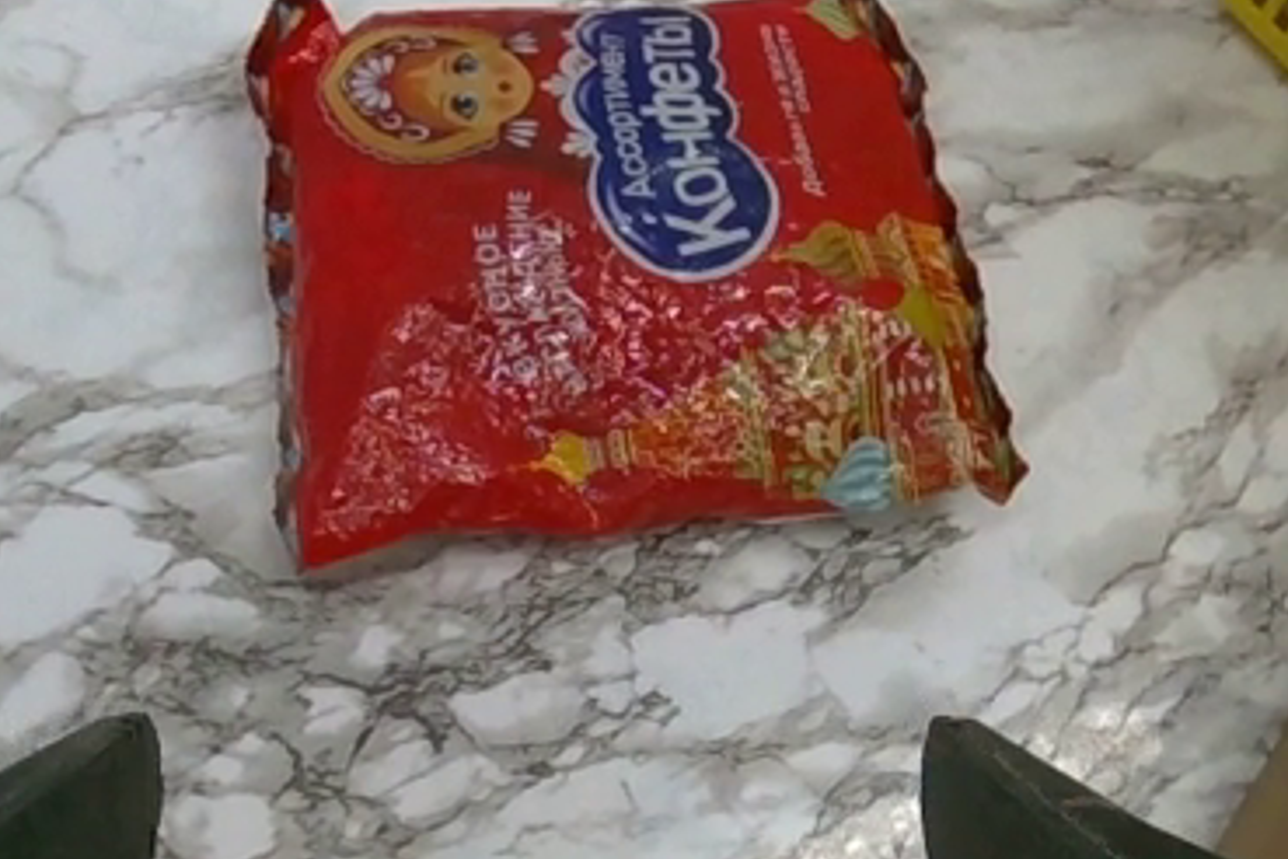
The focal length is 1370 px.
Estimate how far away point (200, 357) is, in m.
0.45
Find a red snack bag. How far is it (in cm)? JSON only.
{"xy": [619, 267], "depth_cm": 42.6}
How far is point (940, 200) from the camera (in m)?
0.47
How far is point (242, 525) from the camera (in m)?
0.43
